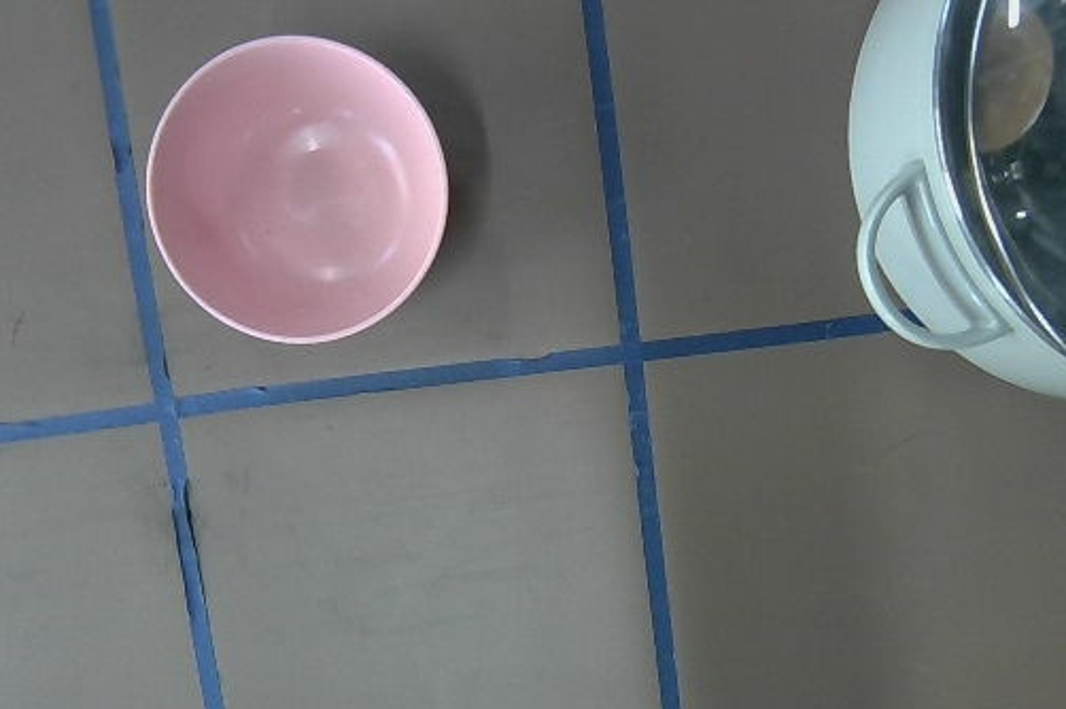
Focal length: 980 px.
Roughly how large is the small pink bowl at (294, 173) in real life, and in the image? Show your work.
Actual size ~ 13.2 cm
Edge pixels: (188, 81), (404, 297)
Size in the image = sqrt((404 - 188)**2 + (297 - 81)**2) = 305 px
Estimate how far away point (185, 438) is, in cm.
50.5
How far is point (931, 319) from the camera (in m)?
0.42
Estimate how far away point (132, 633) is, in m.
0.52
